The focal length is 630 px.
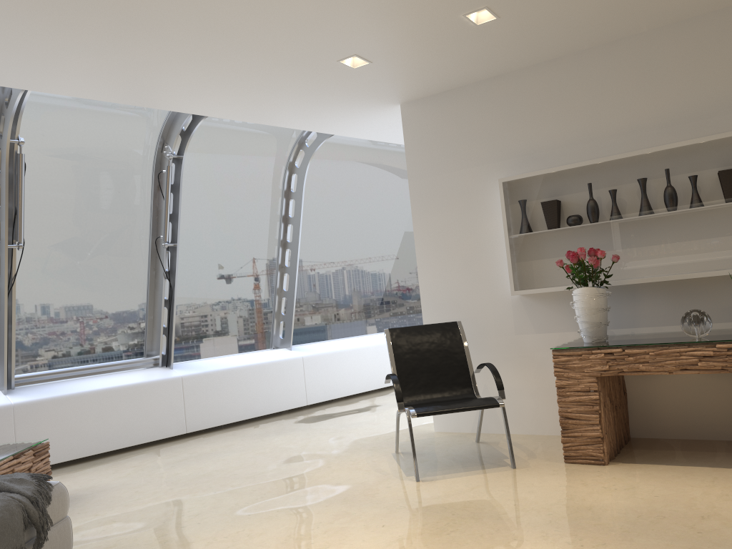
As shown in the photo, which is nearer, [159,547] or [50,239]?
[159,547]

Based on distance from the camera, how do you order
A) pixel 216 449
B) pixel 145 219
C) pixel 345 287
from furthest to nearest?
pixel 345 287 → pixel 145 219 → pixel 216 449

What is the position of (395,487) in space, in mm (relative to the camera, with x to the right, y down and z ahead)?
(187, 1338, 3988)

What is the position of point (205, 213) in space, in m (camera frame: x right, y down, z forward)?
(-1.73, -0.66, 6.84)

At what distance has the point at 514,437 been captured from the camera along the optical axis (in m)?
4.99

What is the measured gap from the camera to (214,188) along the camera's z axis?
6863mm

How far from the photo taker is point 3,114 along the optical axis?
16.8ft

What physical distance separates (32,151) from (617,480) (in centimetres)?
528

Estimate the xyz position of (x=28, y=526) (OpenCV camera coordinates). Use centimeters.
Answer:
(-153, 114, 287)

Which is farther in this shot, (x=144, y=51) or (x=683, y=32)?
(x=683, y=32)

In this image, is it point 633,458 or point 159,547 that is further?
point 633,458

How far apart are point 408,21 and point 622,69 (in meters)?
1.73

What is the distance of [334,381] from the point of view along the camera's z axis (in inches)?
305

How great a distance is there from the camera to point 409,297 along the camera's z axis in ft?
30.8

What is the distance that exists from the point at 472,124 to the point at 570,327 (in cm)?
184

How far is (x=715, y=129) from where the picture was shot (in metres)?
4.30

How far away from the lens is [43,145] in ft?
18.4

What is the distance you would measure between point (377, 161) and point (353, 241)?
110 cm

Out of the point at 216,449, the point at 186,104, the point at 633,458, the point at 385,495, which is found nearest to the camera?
the point at 385,495

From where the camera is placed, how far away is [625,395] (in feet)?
15.1

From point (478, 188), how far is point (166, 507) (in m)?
3.34

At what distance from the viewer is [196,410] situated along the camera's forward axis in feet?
21.2

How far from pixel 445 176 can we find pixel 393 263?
145 inches
